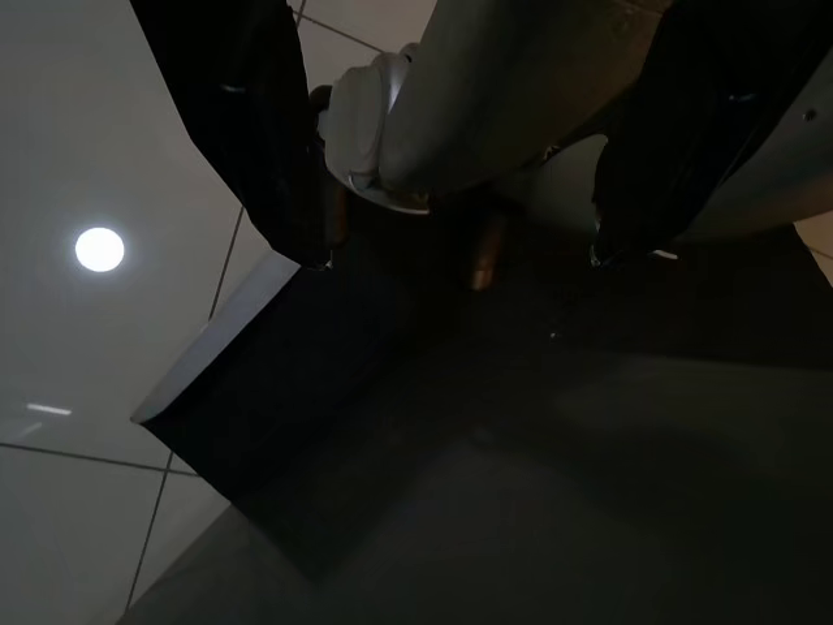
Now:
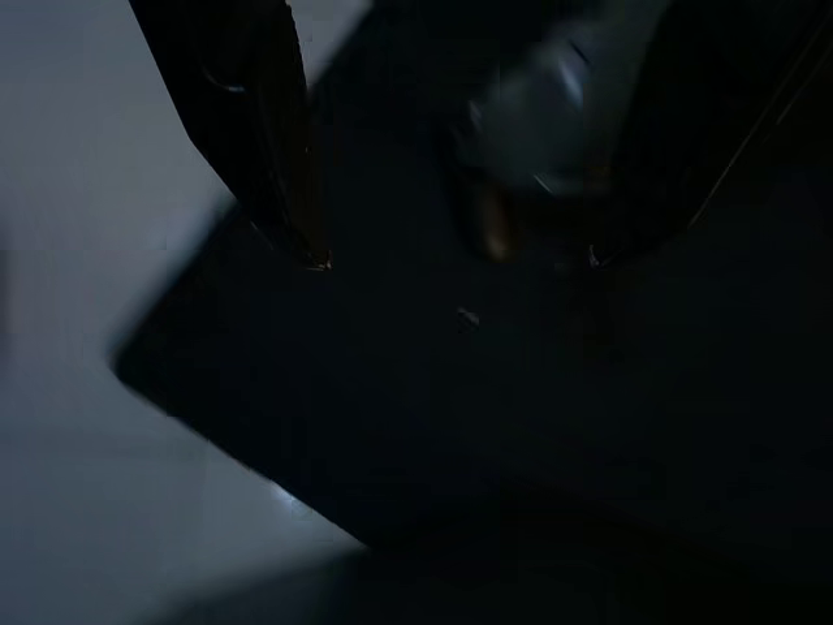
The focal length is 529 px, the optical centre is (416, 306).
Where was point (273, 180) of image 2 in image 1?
on the gripper
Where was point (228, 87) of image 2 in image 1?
on the gripper
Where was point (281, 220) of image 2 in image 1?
on the gripper
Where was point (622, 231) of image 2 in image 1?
on the gripper
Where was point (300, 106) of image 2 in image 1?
on the gripper
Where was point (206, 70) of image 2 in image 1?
on the gripper
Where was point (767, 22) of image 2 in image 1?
on the gripper
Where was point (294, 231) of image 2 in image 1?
on the gripper
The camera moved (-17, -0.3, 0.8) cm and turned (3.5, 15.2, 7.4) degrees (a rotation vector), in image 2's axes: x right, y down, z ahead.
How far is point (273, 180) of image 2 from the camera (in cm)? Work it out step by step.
Same point in image 1: it moves with the camera, so can't triangulate
Depth by eye: about 7.6 cm
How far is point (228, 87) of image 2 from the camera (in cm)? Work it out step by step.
Same point in image 1: it moves with the camera, so can't triangulate
Depth by eye: about 6.2 cm
